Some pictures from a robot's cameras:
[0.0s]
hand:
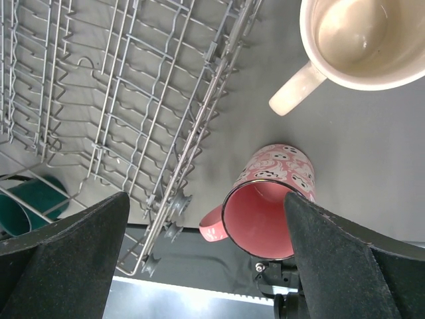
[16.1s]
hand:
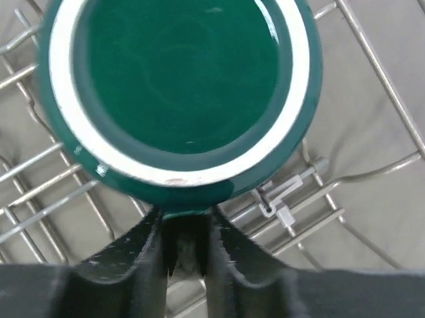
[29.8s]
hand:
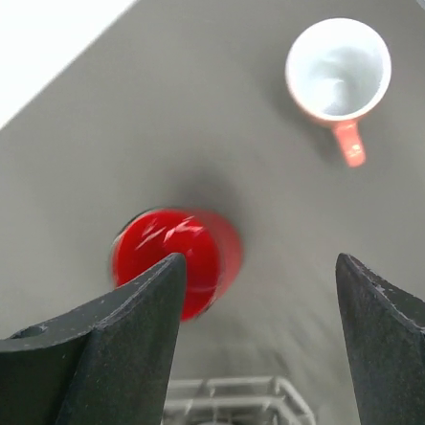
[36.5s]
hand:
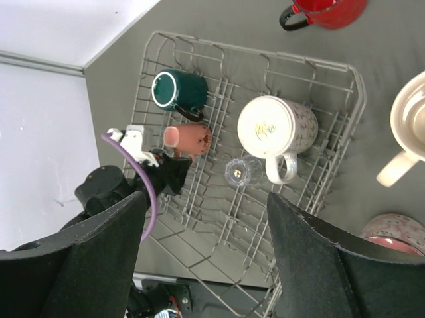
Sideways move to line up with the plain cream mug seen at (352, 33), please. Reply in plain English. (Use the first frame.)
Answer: 147 millimetres right to line up with the plain cream mug seen at (352, 33).
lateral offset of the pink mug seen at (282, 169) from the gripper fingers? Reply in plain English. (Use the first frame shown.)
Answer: It's 70 millimetres right.
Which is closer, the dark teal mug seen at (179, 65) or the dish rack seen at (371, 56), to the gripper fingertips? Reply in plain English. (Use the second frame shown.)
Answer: the dark teal mug
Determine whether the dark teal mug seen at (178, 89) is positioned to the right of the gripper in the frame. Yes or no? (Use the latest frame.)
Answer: no
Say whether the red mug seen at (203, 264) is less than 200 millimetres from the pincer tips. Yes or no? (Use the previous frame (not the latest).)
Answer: yes
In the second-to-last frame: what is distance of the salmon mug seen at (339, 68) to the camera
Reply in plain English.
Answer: The salmon mug seen at (339, 68) sits about 261 millimetres away.
